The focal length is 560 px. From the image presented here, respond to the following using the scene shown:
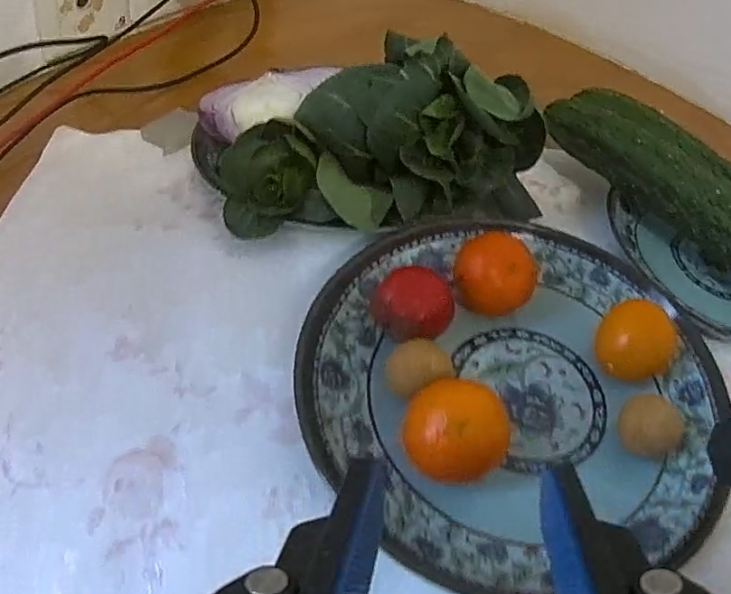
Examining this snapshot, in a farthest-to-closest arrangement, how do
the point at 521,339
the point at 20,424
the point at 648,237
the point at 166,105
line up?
1. the point at 166,105
2. the point at 648,237
3. the point at 521,339
4. the point at 20,424

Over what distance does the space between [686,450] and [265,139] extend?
227mm

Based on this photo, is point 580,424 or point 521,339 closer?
point 580,424

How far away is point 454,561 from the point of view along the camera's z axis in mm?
154

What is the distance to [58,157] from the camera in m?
0.307

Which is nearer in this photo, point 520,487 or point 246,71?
point 520,487

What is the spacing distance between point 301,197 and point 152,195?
0.093 m

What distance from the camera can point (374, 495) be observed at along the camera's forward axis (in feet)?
0.351

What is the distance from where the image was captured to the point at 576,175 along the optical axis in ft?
1.084

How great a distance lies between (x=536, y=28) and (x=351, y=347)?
1.609ft

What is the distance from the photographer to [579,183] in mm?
325

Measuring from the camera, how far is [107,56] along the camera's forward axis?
41.2 cm

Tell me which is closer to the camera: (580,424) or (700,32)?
(580,424)

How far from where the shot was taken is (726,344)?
23.9 cm

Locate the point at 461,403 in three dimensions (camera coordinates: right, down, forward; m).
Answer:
(0.029, 0.033, 0.167)

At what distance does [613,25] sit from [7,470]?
0.602 metres

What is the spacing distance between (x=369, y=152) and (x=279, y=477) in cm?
14.8

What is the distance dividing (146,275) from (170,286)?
0.047 ft

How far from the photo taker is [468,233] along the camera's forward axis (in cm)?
25.1

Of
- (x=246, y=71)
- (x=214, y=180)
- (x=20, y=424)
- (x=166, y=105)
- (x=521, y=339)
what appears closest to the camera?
(x=20, y=424)

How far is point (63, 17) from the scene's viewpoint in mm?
378

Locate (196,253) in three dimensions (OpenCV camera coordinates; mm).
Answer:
(-80, -21, 251)

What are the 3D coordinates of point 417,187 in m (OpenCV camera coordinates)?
(0.023, -0.050, 0.250)
